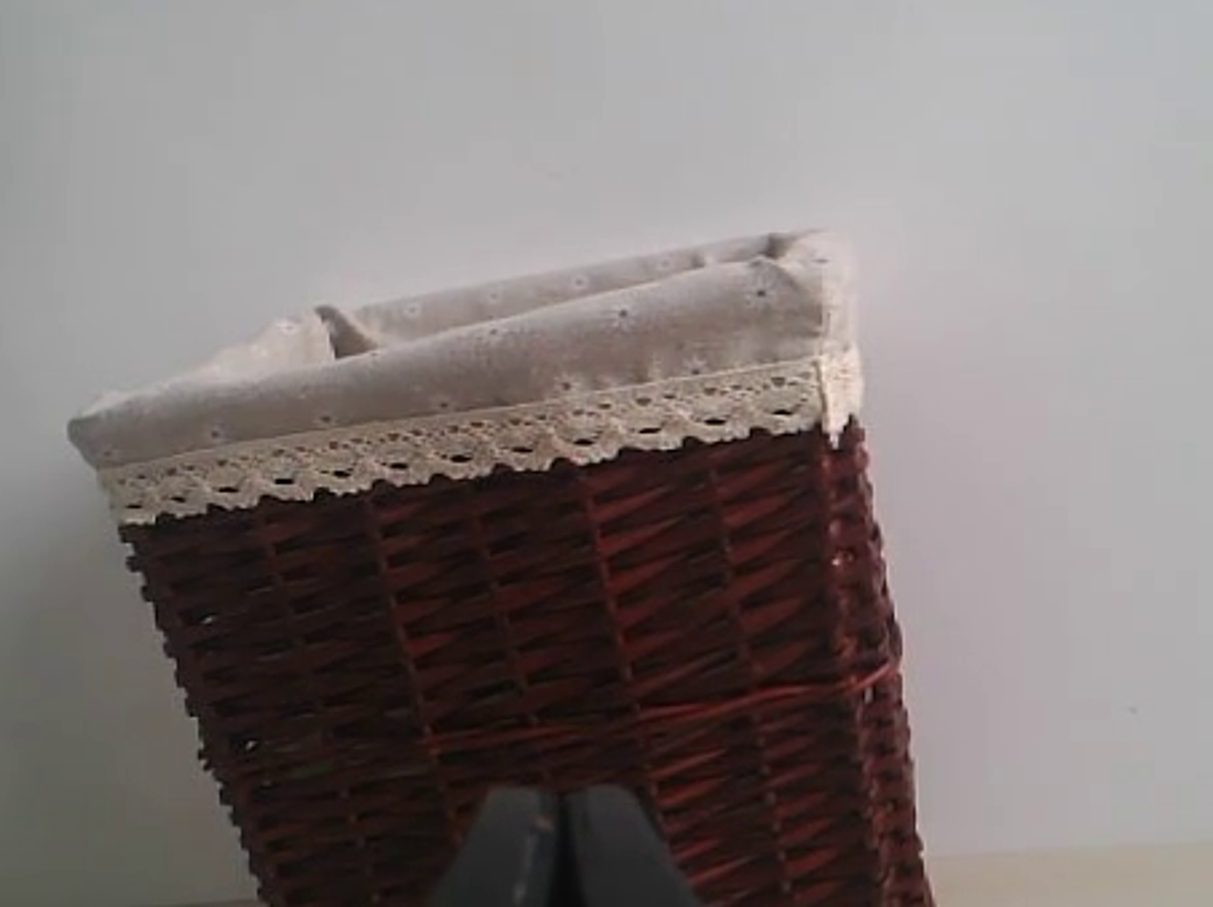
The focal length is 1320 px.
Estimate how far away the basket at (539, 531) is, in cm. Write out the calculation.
Actual size ≈ 28.3 cm
Edge pixels: (214, 774), (898, 674)
Size in the image = √((898 − 214)² + (774 − 674)²) = 691 px
Distance from the camera = focal length × actual size ÷ size in the image = 1320 × 28.3 ÷ 691 = 54.1 cm
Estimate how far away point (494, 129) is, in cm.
69.0
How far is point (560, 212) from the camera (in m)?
0.696
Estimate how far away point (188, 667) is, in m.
0.549
